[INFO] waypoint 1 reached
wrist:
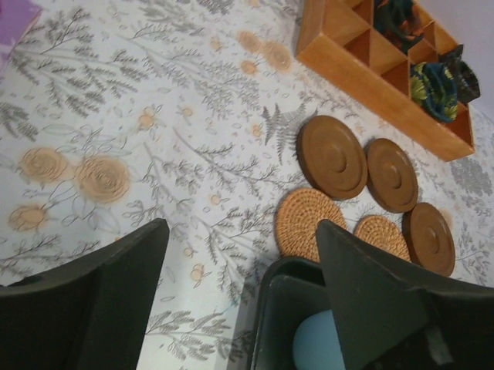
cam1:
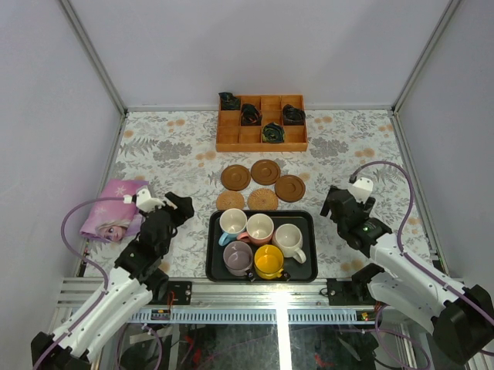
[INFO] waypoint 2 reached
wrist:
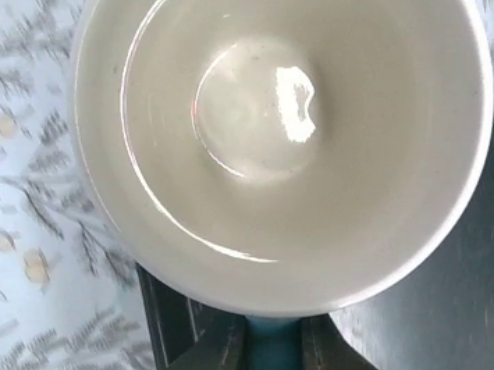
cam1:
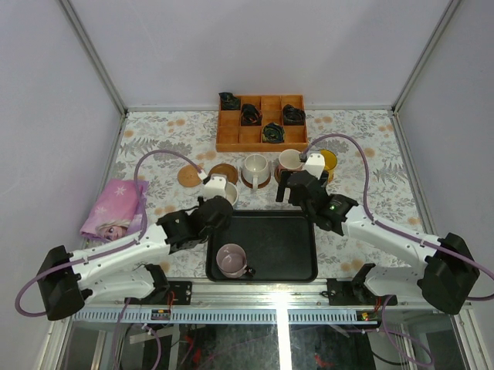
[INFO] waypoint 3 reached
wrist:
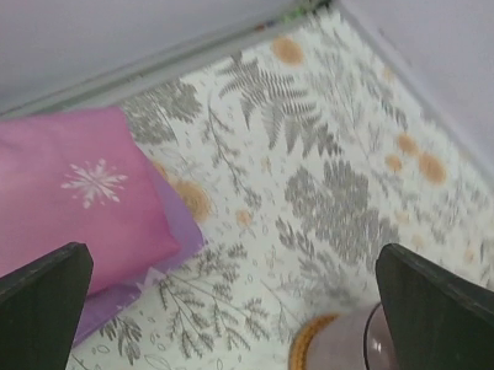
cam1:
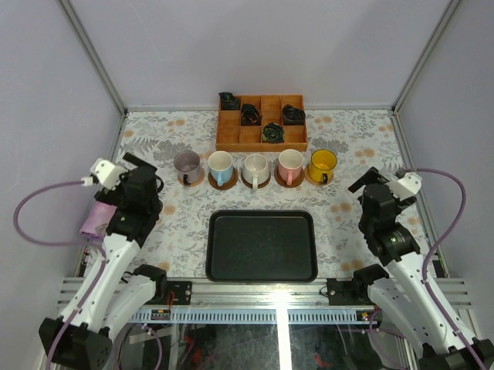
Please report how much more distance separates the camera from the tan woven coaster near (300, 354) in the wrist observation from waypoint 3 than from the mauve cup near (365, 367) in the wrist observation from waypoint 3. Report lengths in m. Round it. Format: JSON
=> {"value_m": 0.08}
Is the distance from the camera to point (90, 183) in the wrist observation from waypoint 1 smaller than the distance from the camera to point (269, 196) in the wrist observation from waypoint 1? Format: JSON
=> {"value": true}
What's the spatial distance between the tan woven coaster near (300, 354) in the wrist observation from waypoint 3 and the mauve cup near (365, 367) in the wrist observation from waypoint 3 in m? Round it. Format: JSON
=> {"value_m": 0.09}
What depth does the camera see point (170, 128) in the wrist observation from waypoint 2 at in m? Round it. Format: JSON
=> {"value_m": 0.12}
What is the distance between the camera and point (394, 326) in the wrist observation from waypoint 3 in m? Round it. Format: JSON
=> {"value_m": 0.14}
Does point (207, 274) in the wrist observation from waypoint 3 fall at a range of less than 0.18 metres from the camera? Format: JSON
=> {"value": false}
